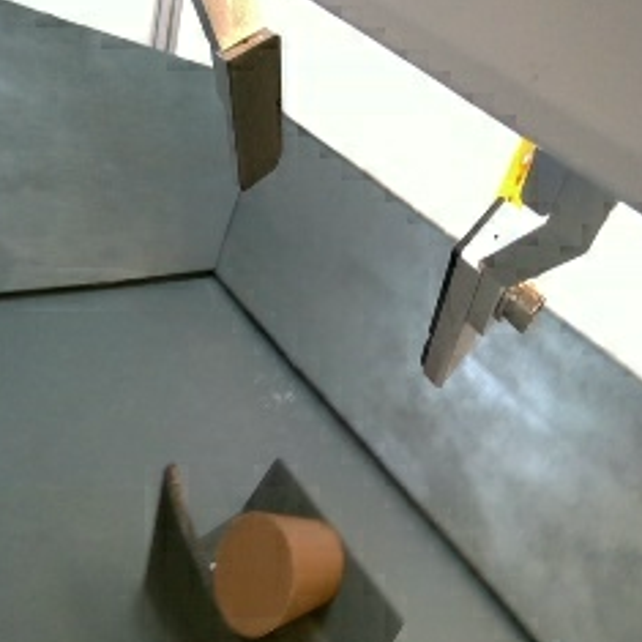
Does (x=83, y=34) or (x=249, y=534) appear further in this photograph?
(x=83, y=34)

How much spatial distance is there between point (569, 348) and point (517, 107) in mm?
409

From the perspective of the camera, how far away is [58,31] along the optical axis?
426mm

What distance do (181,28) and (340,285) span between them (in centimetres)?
66.6

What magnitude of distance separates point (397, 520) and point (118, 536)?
8.93 inches

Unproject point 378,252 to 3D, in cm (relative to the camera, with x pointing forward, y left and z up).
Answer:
(49.8, -6.6, 5.9)

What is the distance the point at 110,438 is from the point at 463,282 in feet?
0.982

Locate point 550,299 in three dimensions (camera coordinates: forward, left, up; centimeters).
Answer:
(50.1, -26.7, 1.9)

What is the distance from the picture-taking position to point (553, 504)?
1.196ft

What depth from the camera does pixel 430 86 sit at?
58.2 cm

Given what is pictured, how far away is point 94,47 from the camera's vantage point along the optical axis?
1.481ft

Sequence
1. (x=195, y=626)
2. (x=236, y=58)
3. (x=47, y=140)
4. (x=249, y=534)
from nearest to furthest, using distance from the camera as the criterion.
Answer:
(x=236, y=58)
(x=249, y=534)
(x=195, y=626)
(x=47, y=140)

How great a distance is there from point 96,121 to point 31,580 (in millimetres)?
349

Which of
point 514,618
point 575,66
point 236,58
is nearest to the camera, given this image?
point 575,66

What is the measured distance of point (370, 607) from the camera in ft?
0.874

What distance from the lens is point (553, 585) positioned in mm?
342

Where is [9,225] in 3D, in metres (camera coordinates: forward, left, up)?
(0.376, 0.280, 0.065)

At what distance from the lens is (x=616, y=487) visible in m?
0.360

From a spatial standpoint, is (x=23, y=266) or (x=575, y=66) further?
(x=23, y=266)

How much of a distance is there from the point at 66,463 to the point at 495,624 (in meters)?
0.337

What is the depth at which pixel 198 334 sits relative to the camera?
45.2cm

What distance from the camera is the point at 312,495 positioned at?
1.172ft

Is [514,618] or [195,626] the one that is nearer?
[195,626]
